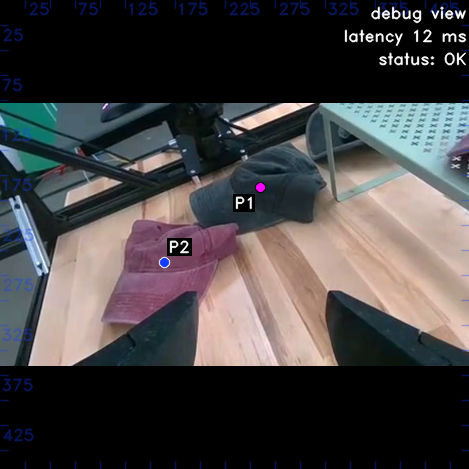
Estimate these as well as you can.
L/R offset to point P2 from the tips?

Looks like 10.7 cm left.

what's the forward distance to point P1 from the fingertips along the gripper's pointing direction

39.9 cm in the pointing direction.

